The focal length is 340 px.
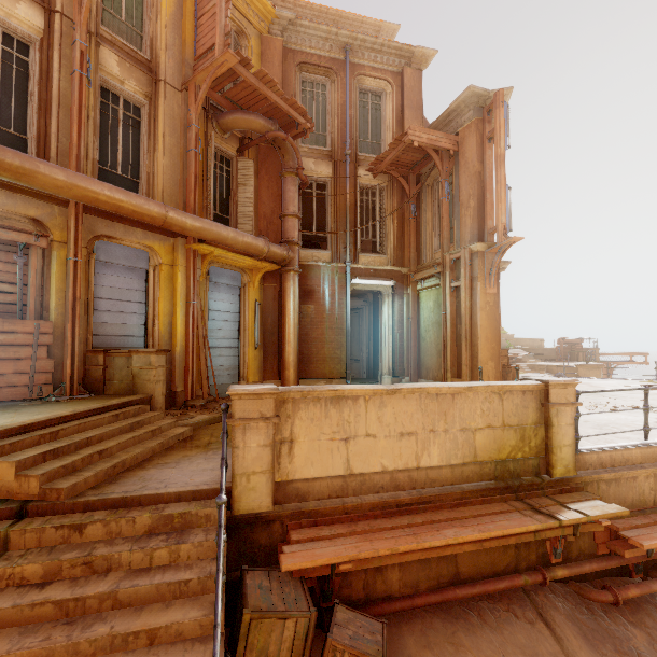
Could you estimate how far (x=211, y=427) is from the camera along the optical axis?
7.28m

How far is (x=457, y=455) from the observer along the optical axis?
500 centimetres

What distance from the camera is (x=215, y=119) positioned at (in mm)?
10322

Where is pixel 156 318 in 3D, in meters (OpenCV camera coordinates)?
(-4.33, -0.25, 8.63)

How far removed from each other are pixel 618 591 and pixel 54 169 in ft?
37.0

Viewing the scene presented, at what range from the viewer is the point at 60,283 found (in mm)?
6915

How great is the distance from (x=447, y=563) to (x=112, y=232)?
9.03 m

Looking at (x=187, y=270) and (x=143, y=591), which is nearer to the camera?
(x=143, y=591)

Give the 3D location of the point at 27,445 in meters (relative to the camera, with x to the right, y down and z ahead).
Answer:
(-3.76, 1.46, 4.22)

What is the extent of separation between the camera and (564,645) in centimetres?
434

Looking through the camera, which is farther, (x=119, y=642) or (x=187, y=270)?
(x=187, y=270)

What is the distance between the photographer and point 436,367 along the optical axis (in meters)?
11.8

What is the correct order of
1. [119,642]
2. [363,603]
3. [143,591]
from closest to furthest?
[119,642]
[143,591]
[363,603]

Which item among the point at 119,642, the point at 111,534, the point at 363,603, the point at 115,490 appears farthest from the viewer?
the point at 363,603

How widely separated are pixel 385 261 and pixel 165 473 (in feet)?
35.3

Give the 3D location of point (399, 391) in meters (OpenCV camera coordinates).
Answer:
(0.98, 0.88, 4.79)

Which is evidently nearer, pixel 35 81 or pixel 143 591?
pixel 143 591

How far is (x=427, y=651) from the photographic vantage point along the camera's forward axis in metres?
3.94

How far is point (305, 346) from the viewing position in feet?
39.1

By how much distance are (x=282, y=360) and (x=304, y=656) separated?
825cm

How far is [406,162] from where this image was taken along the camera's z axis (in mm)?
12556

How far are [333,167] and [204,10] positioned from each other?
5.58 metres

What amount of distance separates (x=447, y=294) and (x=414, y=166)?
5.32 metres
